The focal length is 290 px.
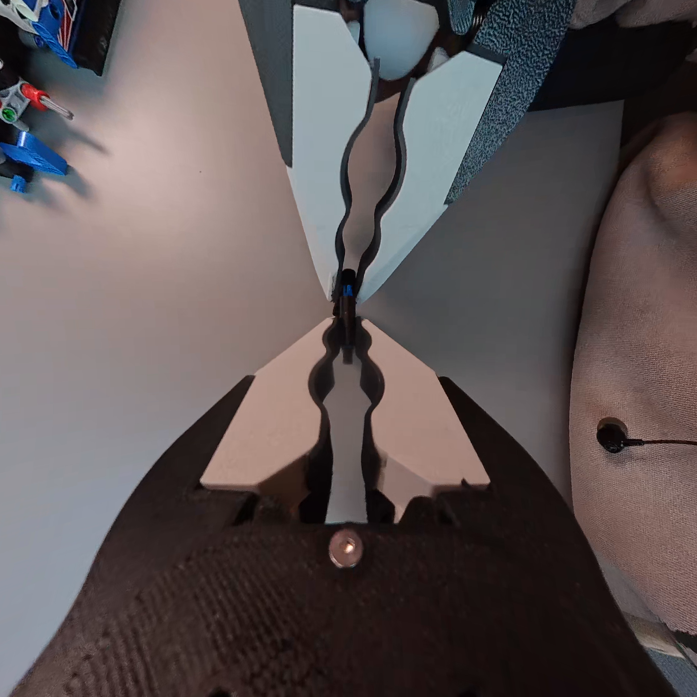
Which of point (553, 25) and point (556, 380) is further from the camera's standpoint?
point (556, 380)

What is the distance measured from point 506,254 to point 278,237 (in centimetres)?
15.1

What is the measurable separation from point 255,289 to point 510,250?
6.70 inches

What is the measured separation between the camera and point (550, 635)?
0.135 feet

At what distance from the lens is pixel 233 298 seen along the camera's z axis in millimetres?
177

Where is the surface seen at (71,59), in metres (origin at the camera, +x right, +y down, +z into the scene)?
(-0.156, -0.163, 0.165)

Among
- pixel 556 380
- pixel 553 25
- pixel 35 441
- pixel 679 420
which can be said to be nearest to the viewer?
pixel 553 25

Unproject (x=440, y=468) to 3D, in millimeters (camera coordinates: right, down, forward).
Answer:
(21, 28, 68)

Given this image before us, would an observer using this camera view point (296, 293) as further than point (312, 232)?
Yes

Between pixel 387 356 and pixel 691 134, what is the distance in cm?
25.8

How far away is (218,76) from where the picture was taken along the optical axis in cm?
18.1

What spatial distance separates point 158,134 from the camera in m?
0.176

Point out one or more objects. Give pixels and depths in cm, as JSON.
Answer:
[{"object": "grey table", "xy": [151, 301], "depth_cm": 17.2}, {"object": "part-built blue lego model", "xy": [34, 158], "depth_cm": 15.5}]

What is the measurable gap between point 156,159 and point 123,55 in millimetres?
65

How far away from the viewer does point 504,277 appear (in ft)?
0.645

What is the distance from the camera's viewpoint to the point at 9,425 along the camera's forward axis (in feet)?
0.526

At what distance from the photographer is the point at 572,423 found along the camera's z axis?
182 millimetres

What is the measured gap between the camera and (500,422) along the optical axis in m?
0.192
